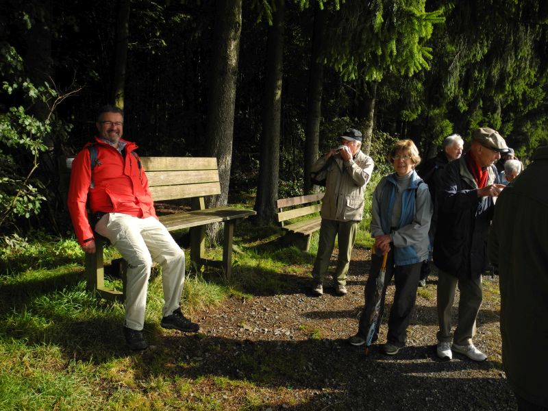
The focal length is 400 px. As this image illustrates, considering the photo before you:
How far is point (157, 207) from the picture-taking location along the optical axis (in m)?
9.28

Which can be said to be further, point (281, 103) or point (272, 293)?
point (281, 103)

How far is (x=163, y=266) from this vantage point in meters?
3.61

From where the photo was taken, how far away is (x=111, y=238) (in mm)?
3389

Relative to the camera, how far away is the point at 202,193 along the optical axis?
515cm

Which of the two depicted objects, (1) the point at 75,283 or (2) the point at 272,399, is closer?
(2) the point at 272,399

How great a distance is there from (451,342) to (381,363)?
0.76 m

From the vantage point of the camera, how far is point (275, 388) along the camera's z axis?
118 inches

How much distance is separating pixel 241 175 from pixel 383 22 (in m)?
7.73

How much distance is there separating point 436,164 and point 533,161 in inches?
137

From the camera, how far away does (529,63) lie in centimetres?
1009

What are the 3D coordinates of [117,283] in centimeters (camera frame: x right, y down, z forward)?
(-162, 81, 419)

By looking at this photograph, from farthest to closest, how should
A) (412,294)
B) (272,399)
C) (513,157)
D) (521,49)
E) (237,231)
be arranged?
(521,49), (237,231), (513,157), (412,294), (272,399)

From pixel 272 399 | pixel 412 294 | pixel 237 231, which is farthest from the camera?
pixel 237 231

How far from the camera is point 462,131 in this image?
18.2 m

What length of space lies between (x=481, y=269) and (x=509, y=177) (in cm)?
98

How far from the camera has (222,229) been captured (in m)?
6.08

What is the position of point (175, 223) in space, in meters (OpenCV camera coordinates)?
(-1.00, 0.18, 4.08)

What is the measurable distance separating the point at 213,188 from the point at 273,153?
2921 mm

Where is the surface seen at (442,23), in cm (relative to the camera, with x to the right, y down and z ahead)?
(297, -321, 714)

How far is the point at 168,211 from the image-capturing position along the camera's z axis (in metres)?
9.02

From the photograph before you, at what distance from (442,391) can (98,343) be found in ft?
8.90

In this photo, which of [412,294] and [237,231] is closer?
[412,294]
